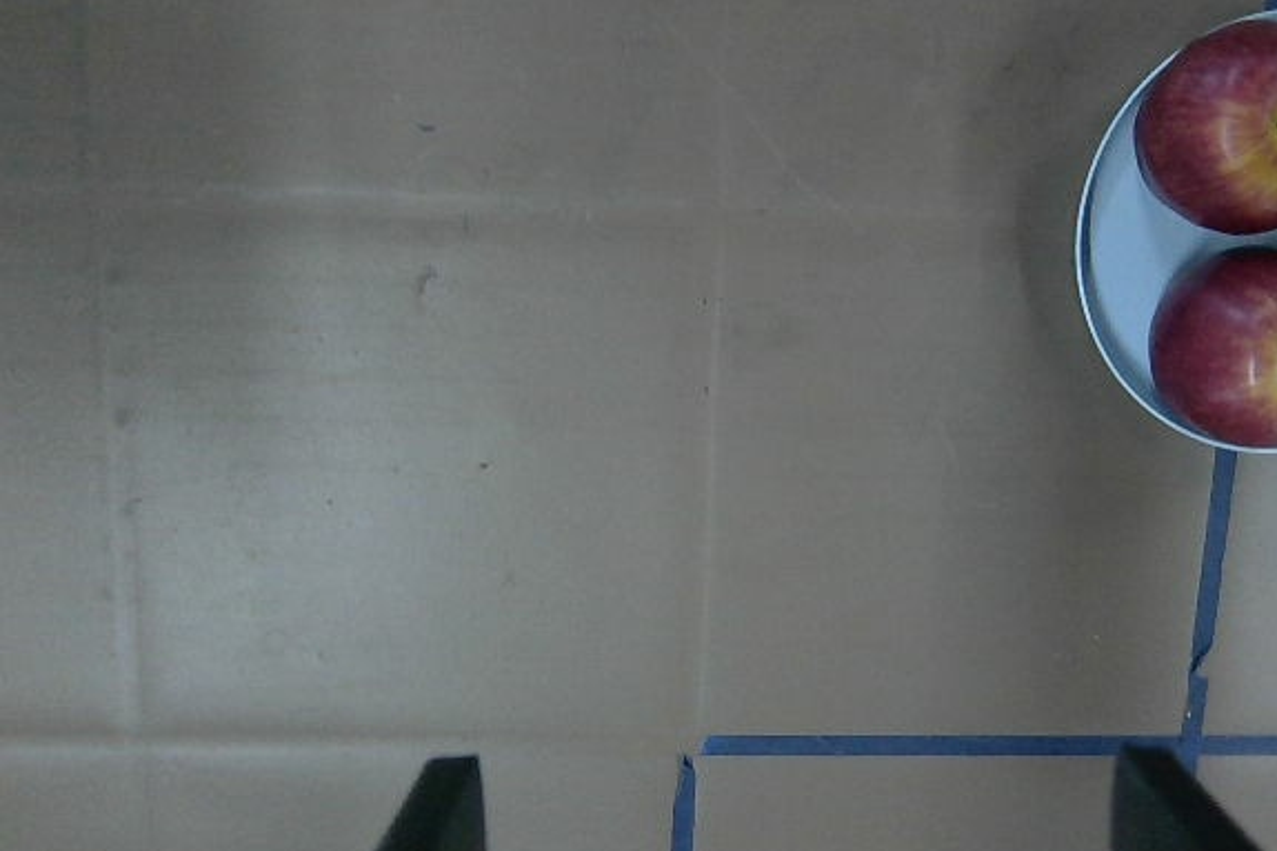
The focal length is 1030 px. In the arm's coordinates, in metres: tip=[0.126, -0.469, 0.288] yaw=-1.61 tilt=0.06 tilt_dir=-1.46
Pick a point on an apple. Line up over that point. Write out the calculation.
Apple: at (1260, 105)
Going straight down, the gripper lands at: (703, 471)
Offset right in the image ≈ 0.197 m
Offset up in the image ≈ 0.138 m
Image right, in the arm's axes = (cos(yaw), sin(yaw)) = (cos(-1.61), sin(-1.61)) = (-0.039, -0.999)
Image up, in the arm's axes = (-sin(yaw), cos(yaw)) = (0.999, -0.039)
Move = offset right * image right + offset up * image up = 0.197 * (-0.039, -0.999) + 0.138 * (0.999, -0.039) = (0.130, -0.202) m
Target = tip + move = (0.126, -0.469) + (0.130, -0.202) = (0.256, -0.671) m
Length of the move = sqrt(0.130^2 + (-0.202)^2) = 0.240 m
Lined up to begin with (within 0.02 m)? 0.240 >= 0.02, so no
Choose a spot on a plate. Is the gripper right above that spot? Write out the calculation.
Plate: at (1138, 243)
Going straight down, the gripper lands at: (703, 471)
Offset right in the image ≈ 0.185 m
Offset up in the image ≈ 0.093 m
Image right, in the arm's axes = (cos(yaw), sin(yaw)) = (cos(-1.61), sin(-1.61)) = (-0.039, -0.999)
Image up, in the arm's axes = (-sin(yaw), cos(yaw)) = (0.999, -0.039)
Move = offset right * image right + offset up * image up = 0.185 * (-0.039, -0.999) + 0.093 * (0.999, -0.039) = (0.086, -0.188) m
Target = tip + move = (0.126, -0.469) + (0.086, -0.188) = (0.212, -0.657) m
Length of the move = sqrt(0.086^2 + (-0.188)^2) = 0.207 m
Lined up (within 0.02 m)? 0.207 >= 0.02, so no
